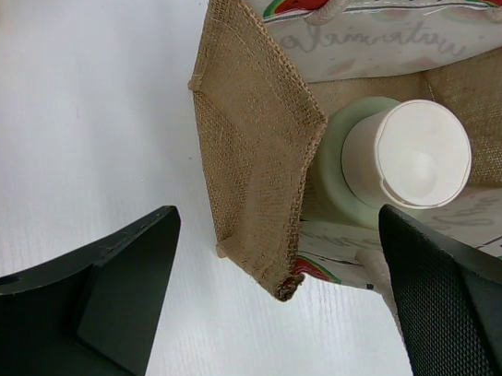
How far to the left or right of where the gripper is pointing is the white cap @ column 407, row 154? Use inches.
2.2 right

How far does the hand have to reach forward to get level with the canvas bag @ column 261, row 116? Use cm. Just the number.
6.6

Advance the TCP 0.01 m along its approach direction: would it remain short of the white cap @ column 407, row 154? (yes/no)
yes

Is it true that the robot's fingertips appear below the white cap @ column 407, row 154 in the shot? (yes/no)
yes

